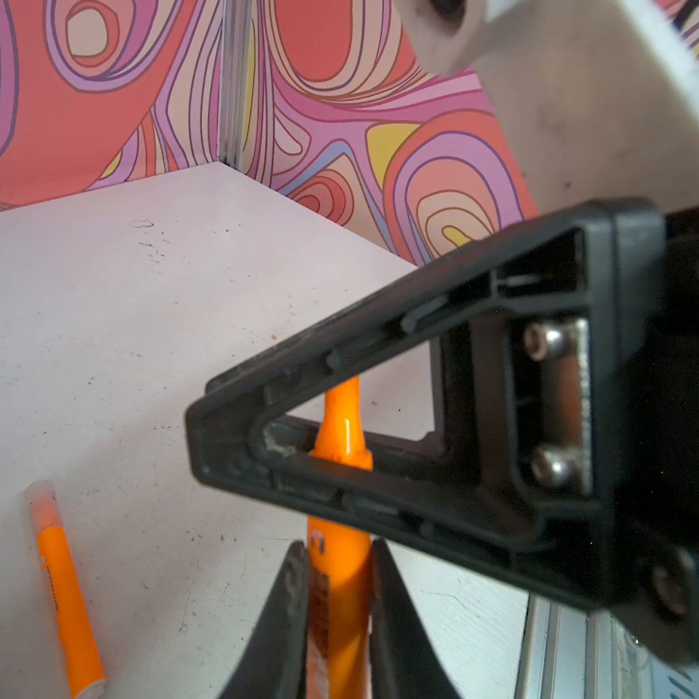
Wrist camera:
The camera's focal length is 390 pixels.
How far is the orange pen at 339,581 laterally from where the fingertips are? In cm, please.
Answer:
Right by 0.1 cm
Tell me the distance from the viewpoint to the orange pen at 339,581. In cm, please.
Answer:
Approximately 8.6 cm
